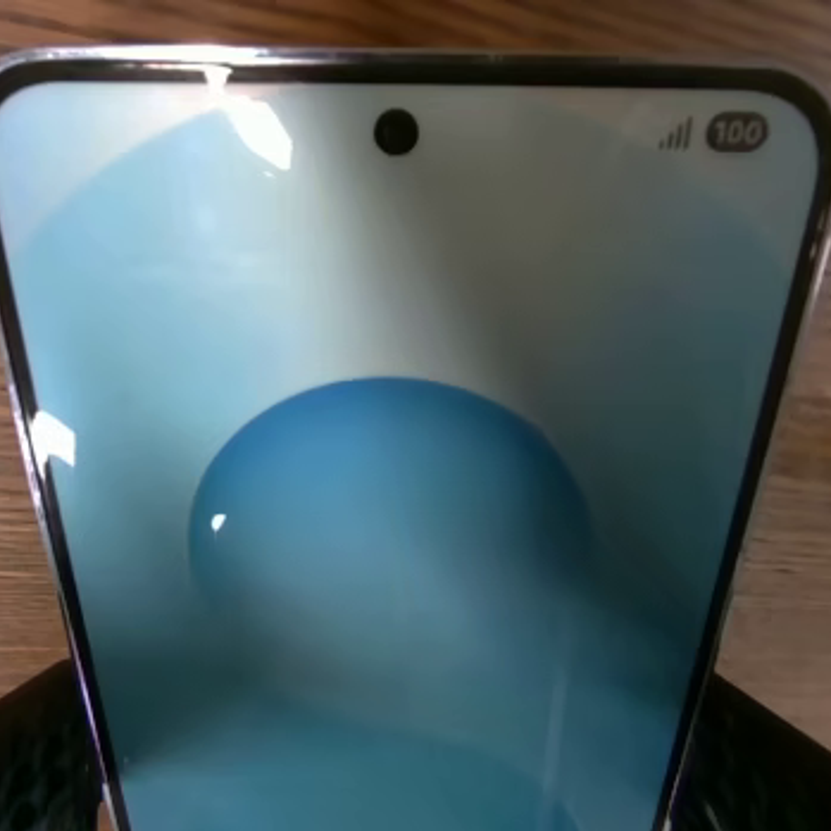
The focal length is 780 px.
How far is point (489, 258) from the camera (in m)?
0.060
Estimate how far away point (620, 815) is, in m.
0.088
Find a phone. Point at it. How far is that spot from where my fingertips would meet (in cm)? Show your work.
Where the fingertips would meet: at (384, 704), depth ~ 9.5 cm
Phone: at (403, 284), depth ~ 6.1 cm
Ahead = object depth - fingertip depth = 6.1 - 9.5 = -3.4 cm
Right of the fingertips ~ 0.2 cm
Down from the fingertips ~ -4.5 cm
Distance = sqrt(ahead**2 + right**2 + down**2) = sqrt((-3.4)**2 + 0.2**2 + (-4.5)**2) = 5.6 cm
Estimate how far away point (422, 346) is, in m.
0.063
